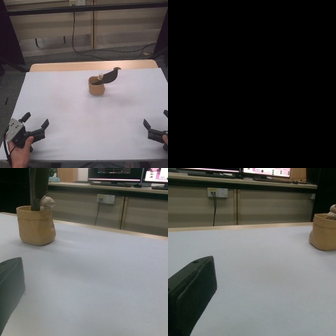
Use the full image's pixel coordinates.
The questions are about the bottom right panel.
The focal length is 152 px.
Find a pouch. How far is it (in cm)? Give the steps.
Position in the image: (327, 232)
Edge pixels: (323, 250), (331, 220)
Span in the image = √((331 - 323)² + (250 - 220)²) = 31 px
Real span ≈ 7.2 cm
Distance = focal length × real span / span in the image = 152 × 7.2 / 31 = 35.3 cm
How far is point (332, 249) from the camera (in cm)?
37.0
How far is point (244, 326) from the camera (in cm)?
17.5
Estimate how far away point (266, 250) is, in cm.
34.6
